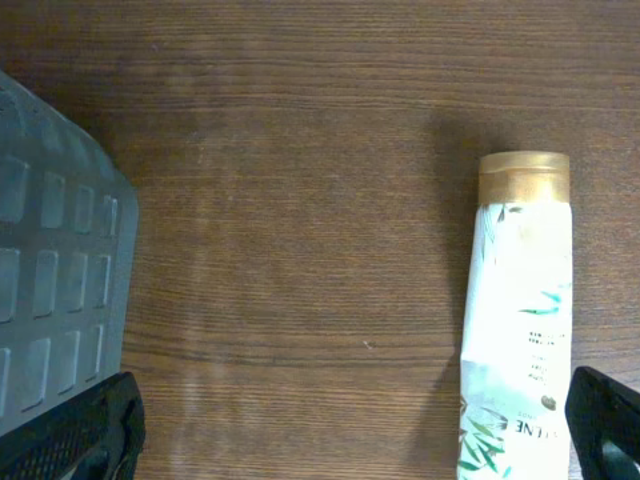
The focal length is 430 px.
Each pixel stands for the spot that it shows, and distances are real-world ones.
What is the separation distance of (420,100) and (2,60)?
0.935 ft

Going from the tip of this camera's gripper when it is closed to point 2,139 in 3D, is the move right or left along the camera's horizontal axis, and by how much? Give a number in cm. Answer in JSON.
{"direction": "left", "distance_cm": 11.9}

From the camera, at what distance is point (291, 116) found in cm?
28.4

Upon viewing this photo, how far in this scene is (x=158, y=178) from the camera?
0.291m

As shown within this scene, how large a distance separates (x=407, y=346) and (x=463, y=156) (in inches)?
4.85

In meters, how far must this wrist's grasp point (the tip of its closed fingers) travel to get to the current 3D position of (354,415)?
0.182

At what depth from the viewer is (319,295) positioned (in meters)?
0.271

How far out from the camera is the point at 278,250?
0.277 metres

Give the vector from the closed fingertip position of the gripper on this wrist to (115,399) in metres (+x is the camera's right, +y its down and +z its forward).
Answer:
(-0.048, -0.003, -0.006)

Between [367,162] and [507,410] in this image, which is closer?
[507,410]

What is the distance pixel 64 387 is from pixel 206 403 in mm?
84

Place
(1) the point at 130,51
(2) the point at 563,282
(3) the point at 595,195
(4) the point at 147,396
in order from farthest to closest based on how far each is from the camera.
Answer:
(1) the point at 130,51
(4) the point at 147,396
(3) the point at 595,195
(2) the point at 563,282

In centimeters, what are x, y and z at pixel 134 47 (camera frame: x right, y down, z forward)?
(-12.5, -13.0, 30.2)

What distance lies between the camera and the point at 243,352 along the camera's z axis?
274 millimetres

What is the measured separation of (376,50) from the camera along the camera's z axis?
281mm

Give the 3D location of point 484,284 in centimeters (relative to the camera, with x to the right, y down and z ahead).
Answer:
(9.2, 2.5, 23.5)

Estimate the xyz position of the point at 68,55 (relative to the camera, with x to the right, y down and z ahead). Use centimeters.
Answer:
(-17.0, -12.5, 30.7)

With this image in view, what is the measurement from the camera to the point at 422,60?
0.276 meters

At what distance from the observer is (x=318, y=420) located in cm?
26.4

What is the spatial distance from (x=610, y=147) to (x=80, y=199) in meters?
0.300

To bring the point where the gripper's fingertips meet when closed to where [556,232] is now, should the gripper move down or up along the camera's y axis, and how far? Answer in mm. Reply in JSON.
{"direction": "up", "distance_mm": 38}

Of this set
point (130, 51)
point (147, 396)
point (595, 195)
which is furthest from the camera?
point (130, 51)

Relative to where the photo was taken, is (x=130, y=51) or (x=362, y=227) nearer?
(x=362, y=227)

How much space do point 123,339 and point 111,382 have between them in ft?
0.706

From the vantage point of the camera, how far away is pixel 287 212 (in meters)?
0.278

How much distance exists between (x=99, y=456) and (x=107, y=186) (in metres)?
0.185

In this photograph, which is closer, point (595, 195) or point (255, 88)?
point (595, 195)
